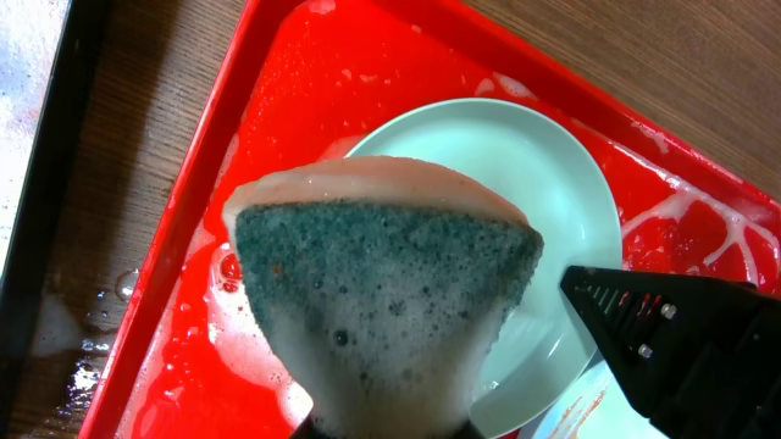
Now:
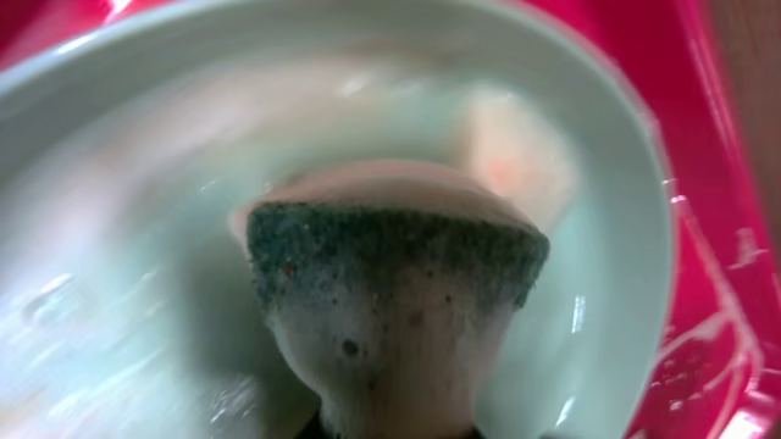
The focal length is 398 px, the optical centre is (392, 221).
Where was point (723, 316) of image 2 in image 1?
[681, 197]
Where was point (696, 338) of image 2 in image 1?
[660, 216]
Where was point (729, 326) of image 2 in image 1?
[695, 206]
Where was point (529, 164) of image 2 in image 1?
[440, 124]
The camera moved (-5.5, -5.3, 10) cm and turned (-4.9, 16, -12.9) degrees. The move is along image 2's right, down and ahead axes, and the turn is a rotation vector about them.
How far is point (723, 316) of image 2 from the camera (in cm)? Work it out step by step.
In image 1: (681, 197)
Lens distortion: small
Corrected for the turn = (681, 197) rotated by (4.9, -16, 12.9) degrees = (540, 213)
Shift in x = 540 - 723 = -183 px
Pixels from centre = 540 - 392 = 148 px
Depth = (focal length * move right - pixels from centre * move ahead) / shift = (398 * (-5.5) - 148 * 10) / (-183) = (-2189 - 1480) / (-183) = -3669 / (-183) = 20.0 cm
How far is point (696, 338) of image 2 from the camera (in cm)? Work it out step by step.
In image 1: (660, 216)
Lens distortion: small
Corrected for the turn = (660, 216) rotated by (4.9, -16, 12.9) degrees = (520, 226)
Shift in x = 520 - 696 = -176 px
Pixels from centre = 520 - 392 = 128 px
Depth = (focal length * move right - pixels from centre * move ahead) / shift = (398 * (-5.5) - 128 * 10) / (-176) = (-2189 - 1280) / (-176) = -3469 / (-176) = 19.7 cm
